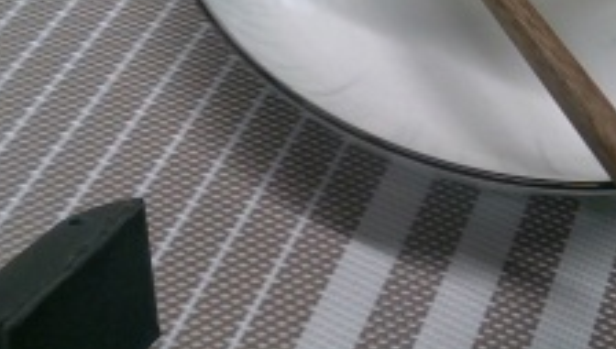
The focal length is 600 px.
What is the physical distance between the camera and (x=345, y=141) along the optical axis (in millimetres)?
148

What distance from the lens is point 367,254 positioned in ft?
0.442

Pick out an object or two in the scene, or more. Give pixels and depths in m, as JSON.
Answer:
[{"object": "plate", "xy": [358, 15], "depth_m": 0.158}]

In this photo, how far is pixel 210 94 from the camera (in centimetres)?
15.7

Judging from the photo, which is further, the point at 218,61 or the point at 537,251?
the point at 218,61

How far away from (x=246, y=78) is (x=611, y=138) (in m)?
0.094

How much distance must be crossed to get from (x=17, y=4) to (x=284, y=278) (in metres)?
0.112

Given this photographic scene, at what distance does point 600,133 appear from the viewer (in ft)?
0.311

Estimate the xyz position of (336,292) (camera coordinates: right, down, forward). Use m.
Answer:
(0.007, 0.026, 0.131)

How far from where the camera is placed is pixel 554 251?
132 millimetres

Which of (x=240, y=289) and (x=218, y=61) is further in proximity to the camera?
(x=218, y=61)

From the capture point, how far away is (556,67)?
4.10 inches

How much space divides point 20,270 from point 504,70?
11.9cm

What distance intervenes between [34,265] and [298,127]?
86 millimetres

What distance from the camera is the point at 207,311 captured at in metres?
0.131

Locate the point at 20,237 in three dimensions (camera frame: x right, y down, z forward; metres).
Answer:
(-0.065, 0.015, 0.143)

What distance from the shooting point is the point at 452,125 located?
5.49 inches

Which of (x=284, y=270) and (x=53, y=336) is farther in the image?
(x=284, y=270)
